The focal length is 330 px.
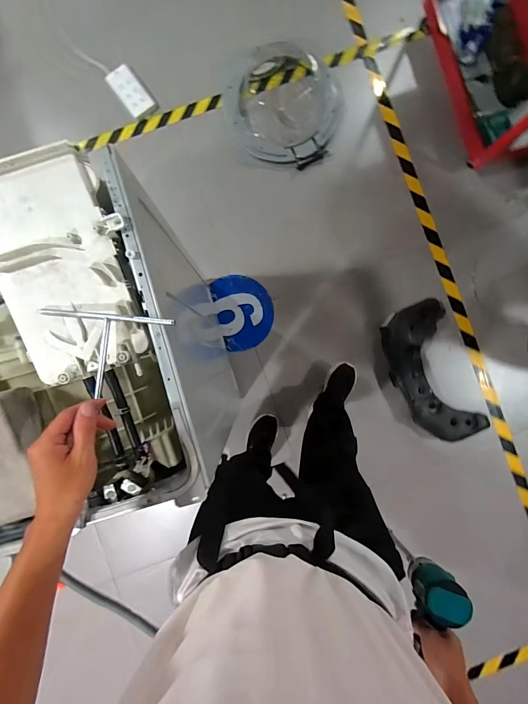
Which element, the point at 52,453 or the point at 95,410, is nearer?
the point at 52,453

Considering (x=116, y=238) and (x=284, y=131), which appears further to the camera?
(x=284, y=131)

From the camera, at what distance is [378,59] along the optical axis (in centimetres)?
125.3

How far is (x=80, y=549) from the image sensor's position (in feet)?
3.883

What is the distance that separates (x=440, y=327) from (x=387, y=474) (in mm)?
589

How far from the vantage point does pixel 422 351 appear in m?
1.253

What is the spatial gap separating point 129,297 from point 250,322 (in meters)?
0.787

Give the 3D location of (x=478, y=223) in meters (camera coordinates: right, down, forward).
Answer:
(0.831, -0.496, 1.265)

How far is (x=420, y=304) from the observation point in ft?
4.000

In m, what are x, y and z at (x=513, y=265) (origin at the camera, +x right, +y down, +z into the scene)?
(0.961, -0.334, 1.258)

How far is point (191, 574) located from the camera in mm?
399

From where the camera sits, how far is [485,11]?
3.697 feet

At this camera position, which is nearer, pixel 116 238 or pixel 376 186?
pixel 116 238

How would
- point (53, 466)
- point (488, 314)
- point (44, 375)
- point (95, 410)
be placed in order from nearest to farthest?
1. point (53, 466)
2. point (95, 410)
3. point (44, 375)
4. point (488, 314)

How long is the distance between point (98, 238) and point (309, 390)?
93.5 centimetres

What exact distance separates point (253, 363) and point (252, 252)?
1.413ft

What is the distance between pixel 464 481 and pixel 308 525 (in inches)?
45.48

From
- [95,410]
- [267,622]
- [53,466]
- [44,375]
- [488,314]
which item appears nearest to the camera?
[267,622]

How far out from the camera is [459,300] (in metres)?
1.258

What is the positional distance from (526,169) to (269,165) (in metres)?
0.997

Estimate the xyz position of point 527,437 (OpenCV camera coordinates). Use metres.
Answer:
(1.030, 0.332, 1.279)

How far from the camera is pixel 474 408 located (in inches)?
48.42

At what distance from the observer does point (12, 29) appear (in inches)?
45.79
